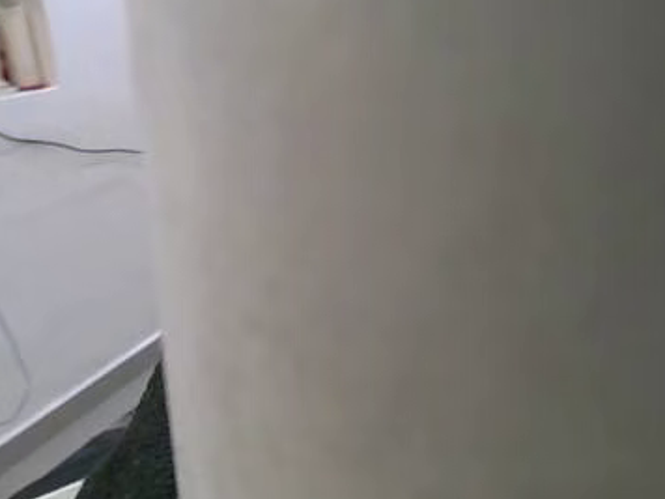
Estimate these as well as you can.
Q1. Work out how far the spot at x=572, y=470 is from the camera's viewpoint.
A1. 5.2 cm.

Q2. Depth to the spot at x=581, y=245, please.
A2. 4.6 cm.

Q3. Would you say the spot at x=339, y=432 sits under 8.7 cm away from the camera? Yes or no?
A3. Yes.

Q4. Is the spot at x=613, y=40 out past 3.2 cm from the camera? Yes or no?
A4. Yes.

